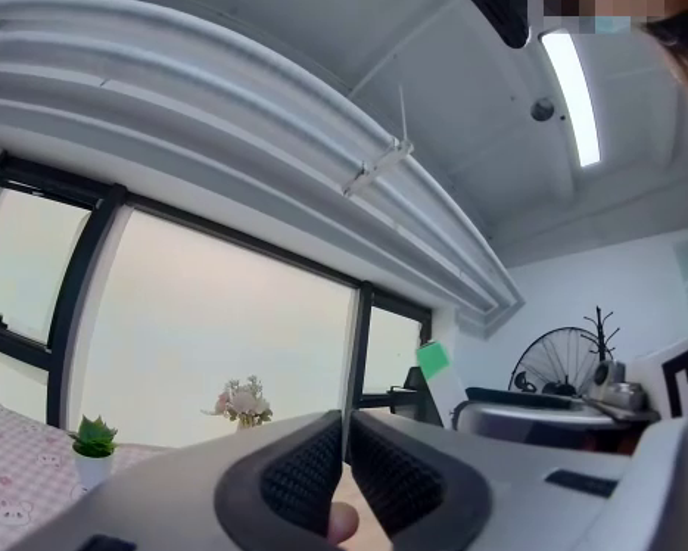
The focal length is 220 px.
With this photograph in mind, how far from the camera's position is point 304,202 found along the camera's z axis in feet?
3.967

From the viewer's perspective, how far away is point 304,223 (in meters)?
1.175

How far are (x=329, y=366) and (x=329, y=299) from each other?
1.533 ft

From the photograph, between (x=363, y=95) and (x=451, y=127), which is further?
(x=451, y=127)

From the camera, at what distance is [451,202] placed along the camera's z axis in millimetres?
1145

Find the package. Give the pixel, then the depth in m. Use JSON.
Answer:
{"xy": [432, 357], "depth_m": 0.144}

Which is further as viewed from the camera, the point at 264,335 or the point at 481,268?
the point at 481,268

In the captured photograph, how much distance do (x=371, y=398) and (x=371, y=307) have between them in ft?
2.334

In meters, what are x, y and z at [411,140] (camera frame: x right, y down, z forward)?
(0.686, -1.402, 2.092)

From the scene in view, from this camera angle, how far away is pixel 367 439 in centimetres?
8.3

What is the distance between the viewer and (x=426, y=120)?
186.3 cm

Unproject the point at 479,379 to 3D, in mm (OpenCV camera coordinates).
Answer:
(1620, 1205, 2214)

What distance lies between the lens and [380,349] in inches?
67.57

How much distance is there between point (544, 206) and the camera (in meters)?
2.382

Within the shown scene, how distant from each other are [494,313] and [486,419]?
3.068 meters

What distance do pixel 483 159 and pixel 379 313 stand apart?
2.055 m

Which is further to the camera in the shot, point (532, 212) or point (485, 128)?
point (532, 212)

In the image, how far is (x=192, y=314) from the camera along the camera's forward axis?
3.365 feet
